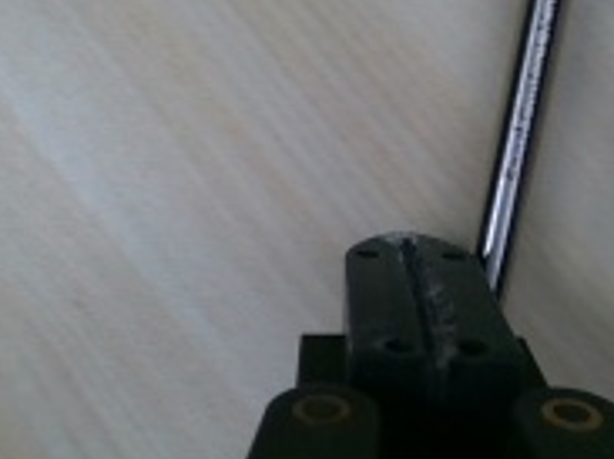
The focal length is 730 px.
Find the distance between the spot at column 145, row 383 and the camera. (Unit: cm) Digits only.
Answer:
12.1
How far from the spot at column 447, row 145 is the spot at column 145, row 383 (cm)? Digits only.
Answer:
6.3
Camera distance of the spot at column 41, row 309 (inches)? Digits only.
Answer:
4.9
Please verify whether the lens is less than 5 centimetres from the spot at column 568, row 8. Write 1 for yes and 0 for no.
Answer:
0
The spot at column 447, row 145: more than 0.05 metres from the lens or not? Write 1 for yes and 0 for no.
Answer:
1
